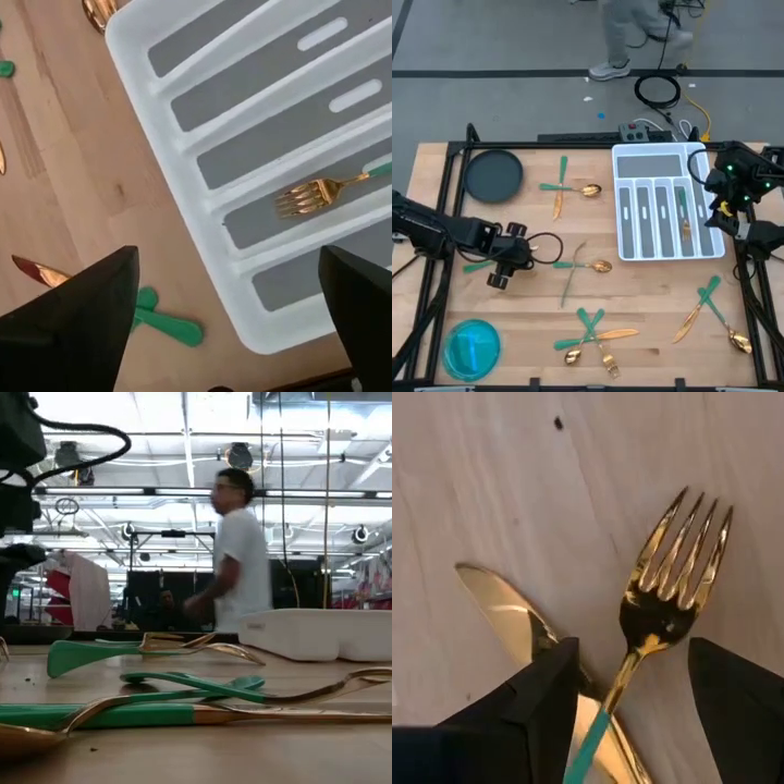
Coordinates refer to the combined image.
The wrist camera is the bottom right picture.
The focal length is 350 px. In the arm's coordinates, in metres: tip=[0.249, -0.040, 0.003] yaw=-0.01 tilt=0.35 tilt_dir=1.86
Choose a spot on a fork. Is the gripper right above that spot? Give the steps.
Fork: at (656, 617)
Spot straight below the gripper: (641, 650)
Gap right in the picture: about 0.005 m
Gap up in the picture: about 0.011 m
Picture right, in the arm's axes = (cos(yaw), sin(yaw)) = (cos(-0.01), sin(-0.01)) = (1.000, -0.010)
Picture up, in the arm's axes = (-sin(yaw), cos(yaw)) = (0.010, 1.000)
Move = gap right * picture right + gap up * picture up = 0.005 * (1.000, -0.010) + 0.011 * (0.010, 1.000) = (0.005, 0.011) m
New position = tip + move = (0.249, -0.040) + (0.005, 0.011) = (0.254, -0.029) m
Length of the move = sqrt(0.005^2 + 0.011^2) = 0.012 m
Lined up (within 0.02 m)? 0.012 < 0.02, so yes
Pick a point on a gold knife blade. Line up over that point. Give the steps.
Gold knife blade: at (506, 605)
Spot straight below the gripper: (641, 650)
Gap right in the picture: about -0.048 m
Gap up in the picture: about 0.014 m
Picture right, in the arm's axes = (cos(yaw), sin(yaw)) = (cos(-0.01), sin(-0.01)) = (1.000, -0.010)
Picture up, in the arm's axes = (-sin(yaw), cos(yaw)) = (0.010, 1.000)
Move = gap right * picture right + gap up * picture up = -0.048 * (1.000, -0.010) + 0.014 * (0.010, 1.000) = (-0.048, 0.014) m
New position = tip + move = (0.249, -0.040) + (-0.048, 0.014) = (0.201, -0.026) m
Length of the move = sqrt((-0.048)^2 + 0.014^2) = 0.050 m
Lined up already (within 0.02 m)? 0.050 >= 0.02, so no
